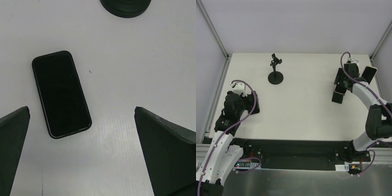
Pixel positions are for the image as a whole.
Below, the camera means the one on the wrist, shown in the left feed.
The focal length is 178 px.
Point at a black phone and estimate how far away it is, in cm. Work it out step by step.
Pixel: (61, 94)
Opposite edges: (49, 53), (72, 134)
Apparent size = sqrt((72 - 49)**2 + (134 - 53)**2) = 84 px
True size ~ 15.0 cm
Distance from the camera = focal length * true size / apparent size = 178 * 15.0 / 84 = 31.8 cm
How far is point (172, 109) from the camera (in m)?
0.327
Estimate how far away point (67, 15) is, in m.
0.360
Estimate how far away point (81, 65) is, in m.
0.336
